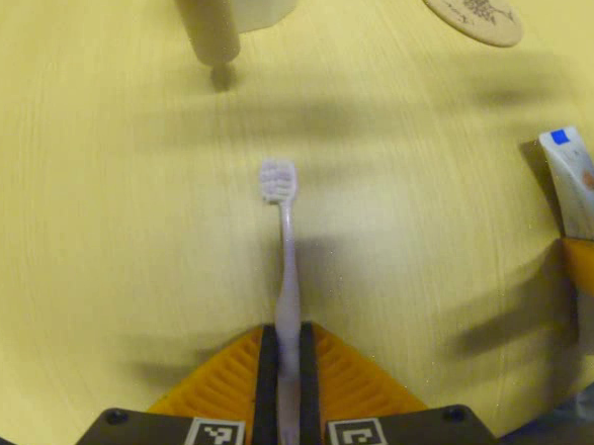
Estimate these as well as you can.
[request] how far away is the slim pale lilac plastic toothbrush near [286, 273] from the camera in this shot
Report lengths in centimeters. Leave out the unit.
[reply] 14.5
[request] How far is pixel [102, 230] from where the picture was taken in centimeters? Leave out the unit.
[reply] 14.5
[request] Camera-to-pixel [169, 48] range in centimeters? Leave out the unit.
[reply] 15.8
